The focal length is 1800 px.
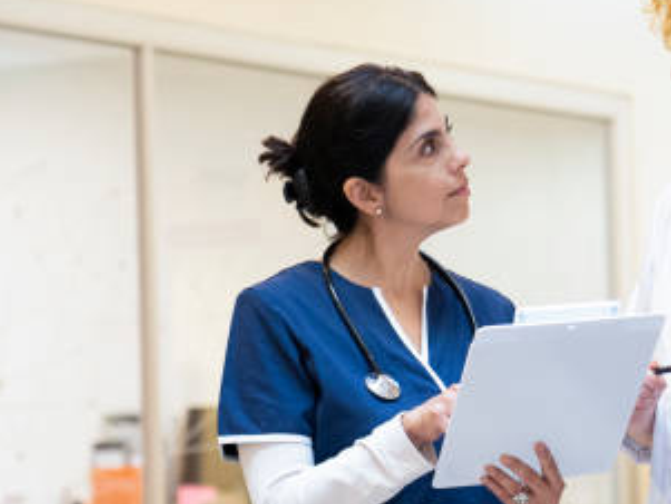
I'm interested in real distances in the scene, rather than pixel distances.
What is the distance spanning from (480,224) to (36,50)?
240 centimetres

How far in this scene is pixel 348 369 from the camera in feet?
9.02

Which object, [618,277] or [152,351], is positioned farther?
[618,277]

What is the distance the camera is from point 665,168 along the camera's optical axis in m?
8.76

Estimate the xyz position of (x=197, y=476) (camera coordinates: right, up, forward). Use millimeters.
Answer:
(-511, -830, 6684)

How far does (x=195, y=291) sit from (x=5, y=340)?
2.83 ft

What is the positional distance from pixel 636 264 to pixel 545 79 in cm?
114

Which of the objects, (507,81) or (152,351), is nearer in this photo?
(152,351)

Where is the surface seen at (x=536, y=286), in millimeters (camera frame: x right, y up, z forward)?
(918, -158, 8193)

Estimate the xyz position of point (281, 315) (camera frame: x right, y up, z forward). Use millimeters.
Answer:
(-81, -96, 2737)

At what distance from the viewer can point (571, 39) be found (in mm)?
8275

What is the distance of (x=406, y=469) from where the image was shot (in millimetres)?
2589

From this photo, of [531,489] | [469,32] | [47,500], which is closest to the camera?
[531,489]

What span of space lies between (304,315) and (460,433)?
14.9 inches

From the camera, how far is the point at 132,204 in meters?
6.62

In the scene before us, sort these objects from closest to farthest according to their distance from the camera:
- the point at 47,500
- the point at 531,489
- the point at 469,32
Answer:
the point at 531,489 → the point at 47,500 → the point at 469,32

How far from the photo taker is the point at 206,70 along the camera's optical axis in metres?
6.85

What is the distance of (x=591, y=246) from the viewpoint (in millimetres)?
8485

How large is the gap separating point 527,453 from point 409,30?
16.6 ft

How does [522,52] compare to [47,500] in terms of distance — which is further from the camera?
[522,52]

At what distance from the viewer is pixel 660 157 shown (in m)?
8.75

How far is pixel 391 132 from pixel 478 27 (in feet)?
16.4

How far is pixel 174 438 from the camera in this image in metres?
6.64
